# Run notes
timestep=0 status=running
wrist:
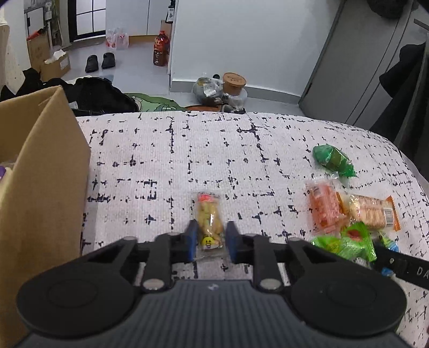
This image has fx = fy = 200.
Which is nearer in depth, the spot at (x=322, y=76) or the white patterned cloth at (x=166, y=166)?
the white patterned cloth at (x=166, y=166)
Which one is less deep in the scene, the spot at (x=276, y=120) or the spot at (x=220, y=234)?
the spot at (x=220, y=234)
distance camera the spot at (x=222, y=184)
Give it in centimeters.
roughly 20cm
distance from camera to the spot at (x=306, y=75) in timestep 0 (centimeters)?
roughly 114cm
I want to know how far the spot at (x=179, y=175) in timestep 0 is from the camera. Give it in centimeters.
roughly 20cm
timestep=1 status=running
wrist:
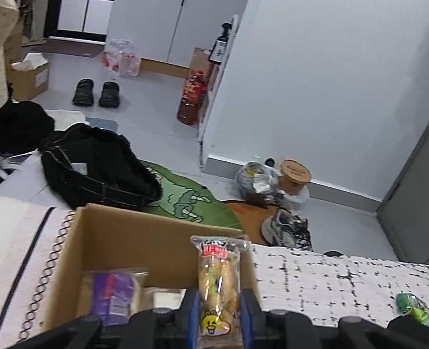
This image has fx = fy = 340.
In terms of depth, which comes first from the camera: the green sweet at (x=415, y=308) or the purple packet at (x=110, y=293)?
the purple packet
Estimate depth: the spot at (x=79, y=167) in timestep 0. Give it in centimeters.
roughly 14cm
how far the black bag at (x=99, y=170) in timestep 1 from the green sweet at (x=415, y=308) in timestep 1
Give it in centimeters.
roughly 87cm
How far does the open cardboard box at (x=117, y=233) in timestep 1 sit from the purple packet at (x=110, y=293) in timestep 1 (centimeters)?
roughly 6cm
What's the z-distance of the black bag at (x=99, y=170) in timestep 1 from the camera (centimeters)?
roughly 95cm
